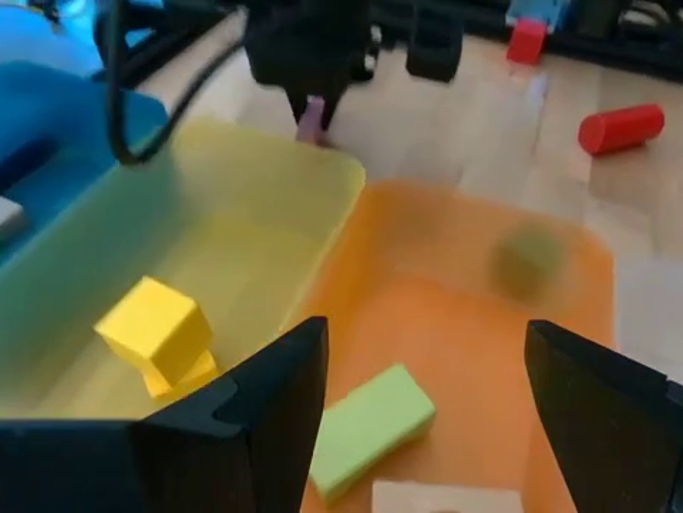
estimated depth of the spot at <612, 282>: 20.1cm
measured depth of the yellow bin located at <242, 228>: 31.0cm
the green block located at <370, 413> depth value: 20.1cm
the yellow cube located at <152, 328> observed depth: 19.4cm
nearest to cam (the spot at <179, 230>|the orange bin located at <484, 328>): the orange bin located at <484, 328>
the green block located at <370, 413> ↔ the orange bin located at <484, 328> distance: 9.6cm
